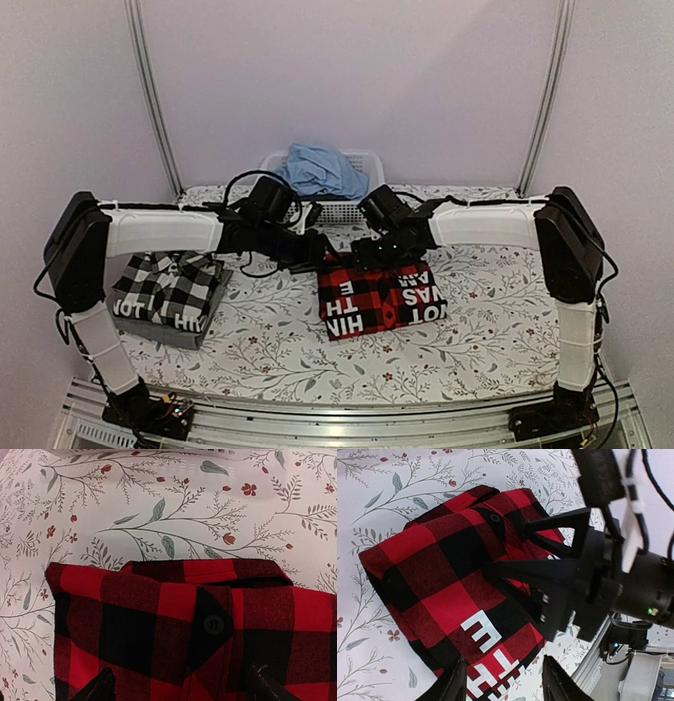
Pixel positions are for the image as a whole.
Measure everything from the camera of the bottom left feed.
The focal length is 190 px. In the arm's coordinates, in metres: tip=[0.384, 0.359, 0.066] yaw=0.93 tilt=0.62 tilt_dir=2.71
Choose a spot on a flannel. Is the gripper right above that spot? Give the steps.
Flannel: pixel (166, 631)
Going straight down, the gripper lands at: (181, 674)
Gap right in the picture ≈ -0.008 m
Gap up in the picture ≈ 0.025 m
Picture right, in the arm's axes = (cos(yaw), sin(yaw)) = (cos(0.93), sin(0.93)) = (0.598, 0.802)
Picture up, in the arm's axes = (-sin(yaw), cos(yaw)) = (-0.802, 0.598)
Move = gap right × picture right + gap up × picture up = -0.008 × (0.598, 0.802) + 0.025 × (-0.802, 0.598) = (-0.025, 0.009) m
New position = tip + move = (0.384, 0.359) + (-0.025, 0.009) = (0.359, 0.368) m
Distance to move = √((-0.025)² + 0.009²) = 0.027 m
Lined up (within 0.02 m)? 0.027 ≥ 0.02, so no
